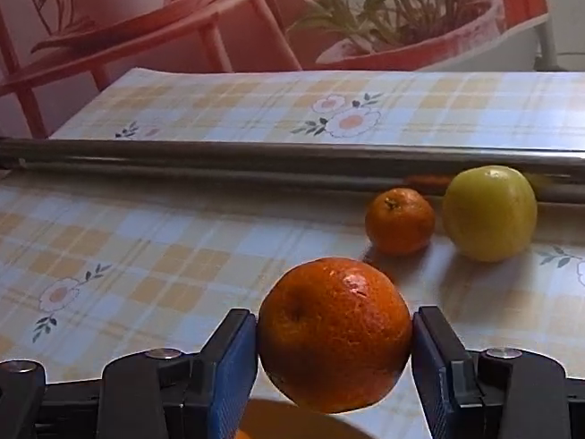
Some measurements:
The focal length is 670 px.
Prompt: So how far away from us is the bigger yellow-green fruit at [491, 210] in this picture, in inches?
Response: About 11.9in.

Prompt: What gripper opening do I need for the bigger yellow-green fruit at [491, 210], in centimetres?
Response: Maybe 4.5cm.

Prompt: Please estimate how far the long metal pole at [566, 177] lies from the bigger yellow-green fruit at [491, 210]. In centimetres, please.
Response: 5.2cm or so.

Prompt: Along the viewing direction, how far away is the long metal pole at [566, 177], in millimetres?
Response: 324mm.

